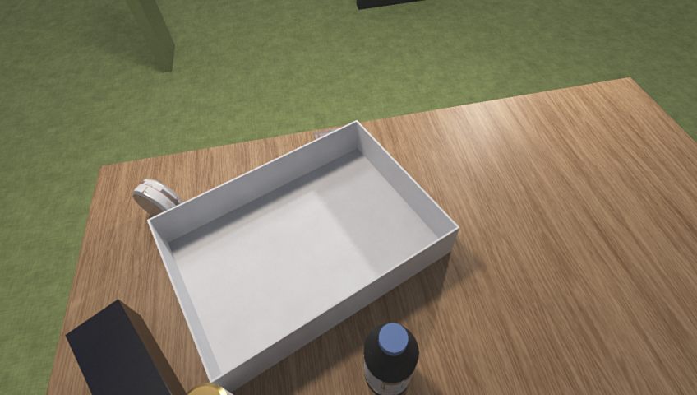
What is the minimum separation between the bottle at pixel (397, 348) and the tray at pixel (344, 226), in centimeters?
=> ~6 centimetres
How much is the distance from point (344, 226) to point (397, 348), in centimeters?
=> ~30 centimetres
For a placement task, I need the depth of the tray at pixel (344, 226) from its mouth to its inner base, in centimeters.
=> ~7 centimetres
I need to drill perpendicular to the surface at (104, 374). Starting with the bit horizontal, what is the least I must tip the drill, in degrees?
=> ~90 deg
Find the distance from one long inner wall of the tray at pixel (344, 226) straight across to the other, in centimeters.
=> ~27 centimetres
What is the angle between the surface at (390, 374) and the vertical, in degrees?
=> ~29 deg
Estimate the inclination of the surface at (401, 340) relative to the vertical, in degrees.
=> ~90 deg
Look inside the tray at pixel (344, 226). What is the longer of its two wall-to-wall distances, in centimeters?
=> ~38 centimetres
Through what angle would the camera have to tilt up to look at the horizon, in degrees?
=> ~54 deg
